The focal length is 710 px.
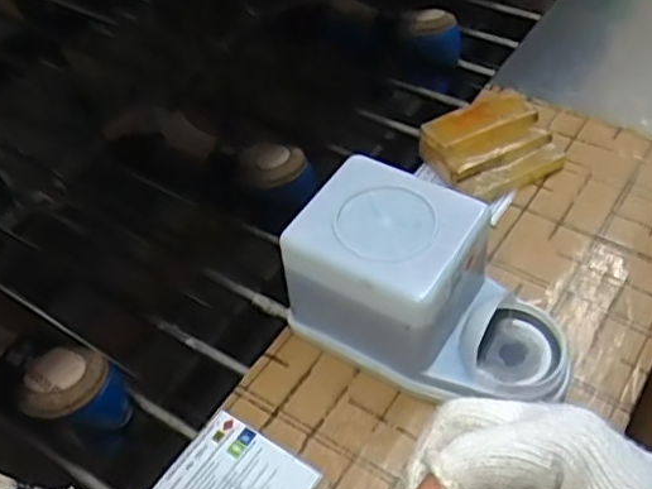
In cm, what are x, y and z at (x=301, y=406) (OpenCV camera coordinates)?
(-1.7, 11.1, 49.0)

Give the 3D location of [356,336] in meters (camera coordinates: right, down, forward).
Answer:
(0.021, 0.062, 0.484)

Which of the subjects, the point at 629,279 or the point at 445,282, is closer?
the point at 445,282

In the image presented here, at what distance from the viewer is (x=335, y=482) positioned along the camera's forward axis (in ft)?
1.48

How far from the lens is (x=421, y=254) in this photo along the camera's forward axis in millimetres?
437

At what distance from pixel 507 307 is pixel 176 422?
0.856 feet

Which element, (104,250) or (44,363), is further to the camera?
(104,250)

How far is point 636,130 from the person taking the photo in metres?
0.65

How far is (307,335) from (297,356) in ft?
0.06

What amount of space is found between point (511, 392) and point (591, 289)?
0.13m

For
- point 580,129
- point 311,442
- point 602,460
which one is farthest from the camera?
point 580,129

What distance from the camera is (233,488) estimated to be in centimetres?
45.5

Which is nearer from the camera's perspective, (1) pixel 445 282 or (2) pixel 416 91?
(1) pixel 445 282

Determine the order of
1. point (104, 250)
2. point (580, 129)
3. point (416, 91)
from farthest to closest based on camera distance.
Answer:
point (104, 250)
point (416, 91)
point (580, 129)

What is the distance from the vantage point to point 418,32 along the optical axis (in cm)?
77.2

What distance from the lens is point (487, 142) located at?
0.61 meters

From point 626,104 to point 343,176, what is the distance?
1.160ft

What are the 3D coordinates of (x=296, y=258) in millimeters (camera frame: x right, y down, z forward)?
(-19, 9, 454)

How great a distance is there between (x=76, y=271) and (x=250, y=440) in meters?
0.71

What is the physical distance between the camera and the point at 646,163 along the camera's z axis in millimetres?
621

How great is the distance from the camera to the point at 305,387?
1.637 feet

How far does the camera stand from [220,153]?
2.163 ft

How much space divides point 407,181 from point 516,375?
14.5 centimetres
